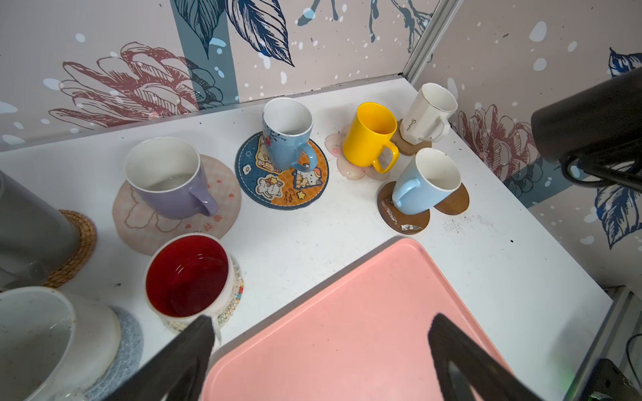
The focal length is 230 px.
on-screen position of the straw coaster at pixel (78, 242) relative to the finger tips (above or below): above
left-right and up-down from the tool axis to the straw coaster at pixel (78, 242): left 31.9 centimeters, then down 9.8 centimeters
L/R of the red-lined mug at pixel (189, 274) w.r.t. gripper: left
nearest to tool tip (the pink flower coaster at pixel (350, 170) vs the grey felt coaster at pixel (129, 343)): the grey felt coaster
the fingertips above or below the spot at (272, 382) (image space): above
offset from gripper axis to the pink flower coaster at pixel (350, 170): right 6.6 centimeters, then down 8.2 centimeters
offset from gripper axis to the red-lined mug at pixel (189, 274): left 17.6 centimeters, then down 13.8 centimeters
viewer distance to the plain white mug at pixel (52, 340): 24.0 centimeters
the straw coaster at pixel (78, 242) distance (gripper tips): 37.8 centimeters
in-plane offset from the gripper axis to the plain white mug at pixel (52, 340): left 28.5 centimeters, then down 14.9 centimeters
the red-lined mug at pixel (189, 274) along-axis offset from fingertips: 16.4 centimeters
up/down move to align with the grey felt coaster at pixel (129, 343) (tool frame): down 17.4 centimeters
